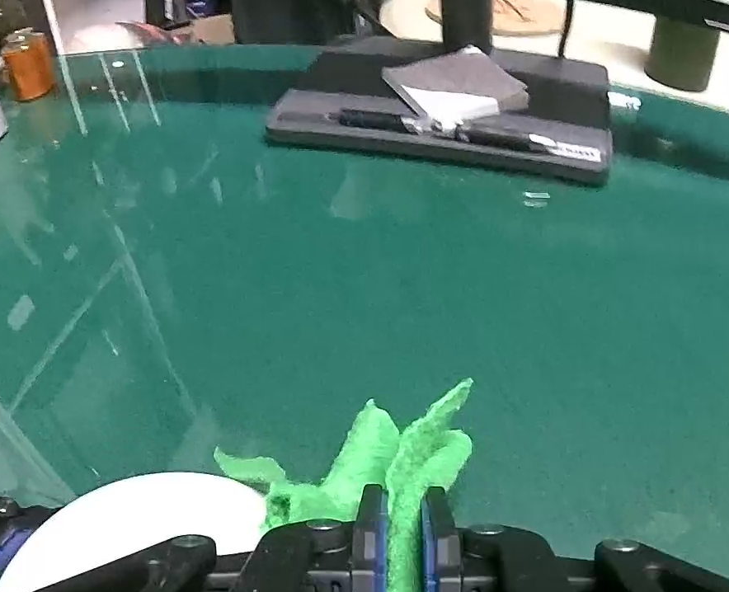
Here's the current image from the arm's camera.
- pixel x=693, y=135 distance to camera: 400 mm
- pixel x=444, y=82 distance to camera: 404 mm
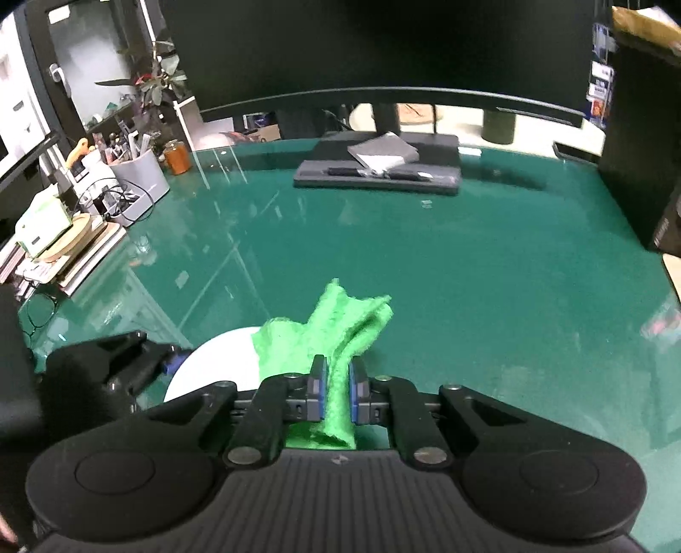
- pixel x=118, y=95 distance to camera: 911 mm
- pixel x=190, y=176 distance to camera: 530 mm
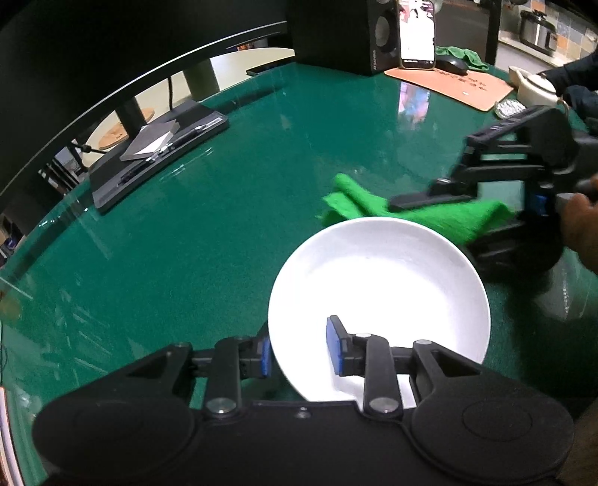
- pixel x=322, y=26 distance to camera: 389 mm
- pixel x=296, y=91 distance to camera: 403 mm
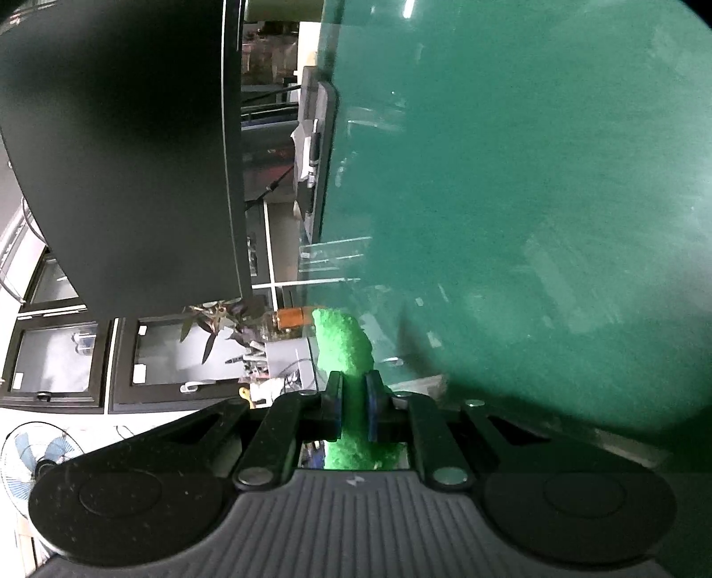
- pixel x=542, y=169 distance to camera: 90 mm
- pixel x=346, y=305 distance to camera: 346 mm
